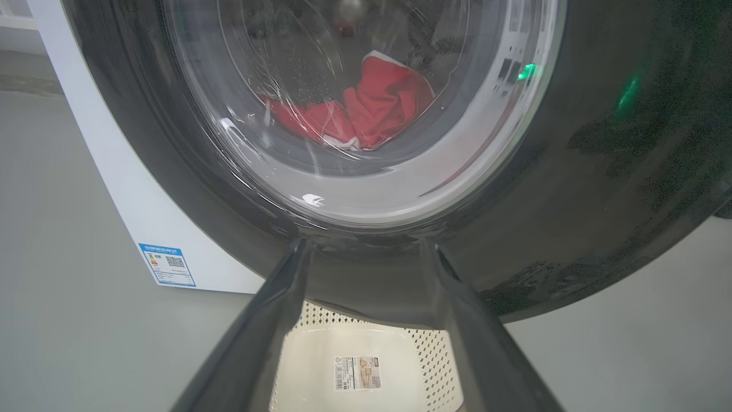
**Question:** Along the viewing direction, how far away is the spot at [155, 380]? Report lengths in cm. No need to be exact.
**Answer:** Close to 39 cm.

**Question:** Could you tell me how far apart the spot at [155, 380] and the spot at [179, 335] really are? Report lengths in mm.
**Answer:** I'd say 68 mm.

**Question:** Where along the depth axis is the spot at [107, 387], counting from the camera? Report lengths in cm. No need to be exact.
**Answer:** It's 37 cm away.

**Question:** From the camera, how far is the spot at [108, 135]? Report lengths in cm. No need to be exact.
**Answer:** 31 cm or so.

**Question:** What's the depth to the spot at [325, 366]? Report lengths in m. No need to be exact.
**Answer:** Roughly 0.45 m from the viewpoint.

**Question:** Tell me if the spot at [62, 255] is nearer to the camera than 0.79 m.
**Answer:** Yes.

